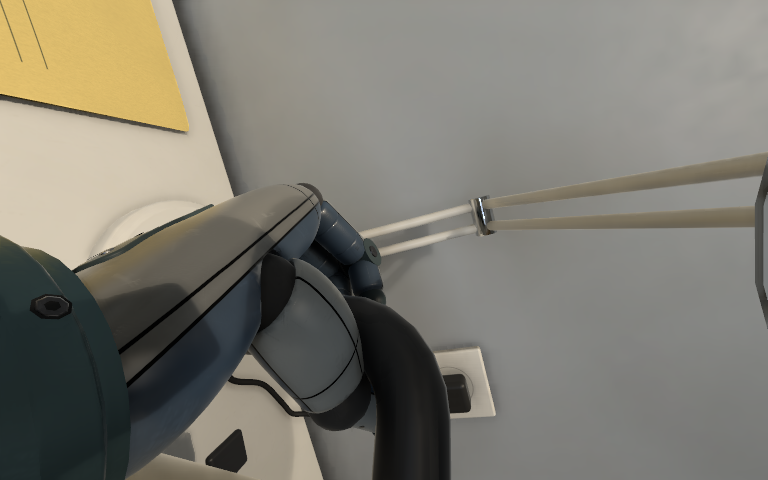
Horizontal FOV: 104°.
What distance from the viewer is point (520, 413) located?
1.125 ft

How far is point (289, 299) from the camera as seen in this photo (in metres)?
0.079

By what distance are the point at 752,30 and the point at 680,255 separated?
0.187 metres

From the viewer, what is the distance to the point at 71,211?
21.5 cm

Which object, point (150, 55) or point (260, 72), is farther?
point (260, 72)

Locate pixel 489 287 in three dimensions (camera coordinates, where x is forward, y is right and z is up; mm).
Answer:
(328, 114, -51)

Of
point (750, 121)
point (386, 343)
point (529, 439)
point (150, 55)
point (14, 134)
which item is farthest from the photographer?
point (529, 439)

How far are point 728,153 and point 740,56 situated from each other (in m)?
0.077

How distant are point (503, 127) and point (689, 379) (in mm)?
305

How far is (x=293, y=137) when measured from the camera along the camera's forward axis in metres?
0.355

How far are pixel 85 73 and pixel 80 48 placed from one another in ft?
0.066

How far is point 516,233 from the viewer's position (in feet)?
1.023

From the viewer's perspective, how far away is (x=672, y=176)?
0.403 feet

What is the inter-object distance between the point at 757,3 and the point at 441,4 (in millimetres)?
249

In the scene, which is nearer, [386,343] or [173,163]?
[386,343]

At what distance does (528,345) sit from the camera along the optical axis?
1.076 feet

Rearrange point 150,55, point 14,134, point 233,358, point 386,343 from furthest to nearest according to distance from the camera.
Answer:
point 150,55
point 14,134
point 386,343
point 233,358

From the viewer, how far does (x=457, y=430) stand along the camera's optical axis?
1.201 feet

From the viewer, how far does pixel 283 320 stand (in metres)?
0.078

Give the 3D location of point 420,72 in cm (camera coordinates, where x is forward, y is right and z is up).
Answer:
(30.9, 3.7, 17.1)

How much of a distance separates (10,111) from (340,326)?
0.910 feet

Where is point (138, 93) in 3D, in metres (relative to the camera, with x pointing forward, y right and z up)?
(0.274, -0.222, 0.133)

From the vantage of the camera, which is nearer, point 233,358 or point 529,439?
point 233,358
